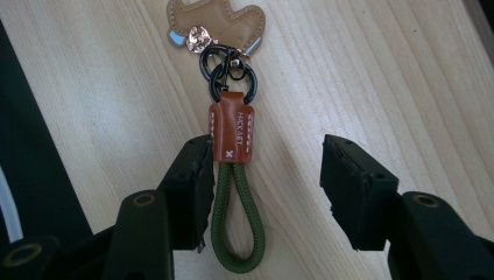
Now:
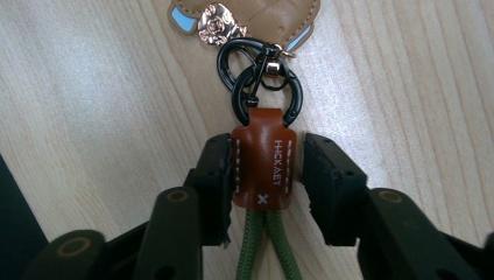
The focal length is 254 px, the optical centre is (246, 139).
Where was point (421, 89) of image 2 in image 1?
[343, 75]
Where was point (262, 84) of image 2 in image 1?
[230, 76]
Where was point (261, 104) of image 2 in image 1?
[230, 90]
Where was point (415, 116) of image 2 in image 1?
[341, 94]
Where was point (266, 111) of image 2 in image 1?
[232, 93]
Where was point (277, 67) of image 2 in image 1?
[237, 62]
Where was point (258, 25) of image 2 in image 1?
[225, 37]
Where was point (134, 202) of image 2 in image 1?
[142, 167]
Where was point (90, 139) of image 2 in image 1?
[112, 122]
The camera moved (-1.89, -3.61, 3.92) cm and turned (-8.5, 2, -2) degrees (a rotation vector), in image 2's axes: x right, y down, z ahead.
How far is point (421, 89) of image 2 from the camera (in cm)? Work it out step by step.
In image 1: (343, 75)
Lens distortion: small
Without the rotation = (343, 75) rotated by (8.5, -2, 2) degrees = (340, 38)
Shift in x = 340 - 421 = -81 px
Pixels from centre = 340 - 246 = 94 px
Depth = (focal length * move right - pixels from centre * move ahead) / shift = (254 * (-1.89) - 94 * 3.92) / (-81) = (-480.06 - 368.48) / (-81) = -848.54 / (-81) = 10.5 cm
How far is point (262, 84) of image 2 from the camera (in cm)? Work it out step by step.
In image 1: (230, 76)
Lens distortion: small
Without the rotation = (230, 76) rotated by (8.5, -2, 2) degrees = (223, 33)
Shift in y = 33 - 84 = -51 px
Pixels from centre = 33 - 139 = -106 px
Depth = (focal length * move down - pixels from centre * move ahead) / shift = (254 * (-3.61) - (-106) * 3.92) / (-51) = (-916.94 - (-415.52)) / (-51) = -501.42 / (-51) = 9.8 cm
